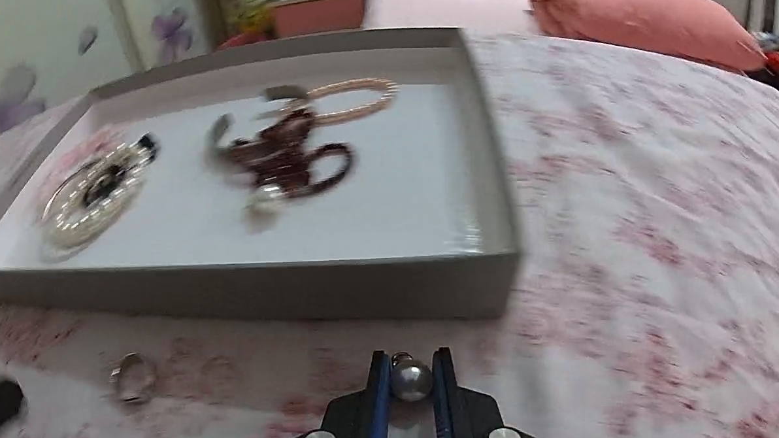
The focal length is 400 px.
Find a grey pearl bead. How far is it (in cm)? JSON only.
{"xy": [410, 378], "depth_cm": 11.7}
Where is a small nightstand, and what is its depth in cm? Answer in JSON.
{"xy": [323, 10], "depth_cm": 158.7}
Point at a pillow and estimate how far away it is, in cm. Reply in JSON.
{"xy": [613, 10], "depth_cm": 82.6}
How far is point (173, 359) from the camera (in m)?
0.133
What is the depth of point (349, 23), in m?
1.643
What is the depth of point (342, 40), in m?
0.251
